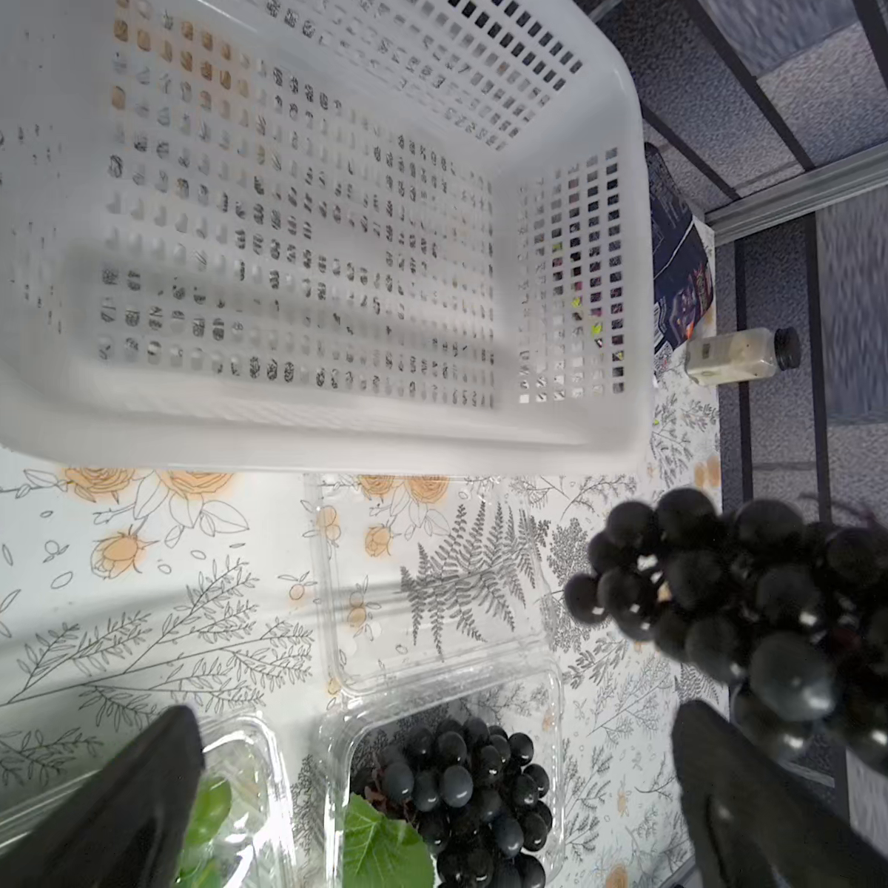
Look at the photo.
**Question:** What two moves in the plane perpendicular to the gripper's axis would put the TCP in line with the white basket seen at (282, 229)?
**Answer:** The gripper should go 7.9 centimeters left and 6.2 centimeters up.

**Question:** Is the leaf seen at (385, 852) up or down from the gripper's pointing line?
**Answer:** To aim directly at the leaf seen at (385, 852), the end effector must shift, in its own frame, down.

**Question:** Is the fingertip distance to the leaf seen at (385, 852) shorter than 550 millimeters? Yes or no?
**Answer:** yes

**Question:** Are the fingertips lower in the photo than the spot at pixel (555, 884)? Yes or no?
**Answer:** No.

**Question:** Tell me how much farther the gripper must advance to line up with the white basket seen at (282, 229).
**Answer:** 22.4 centimeters more.

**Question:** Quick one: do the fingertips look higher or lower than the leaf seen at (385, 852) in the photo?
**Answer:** In the photo, the fingertips appear higher than the leaf seen at (385, 852).

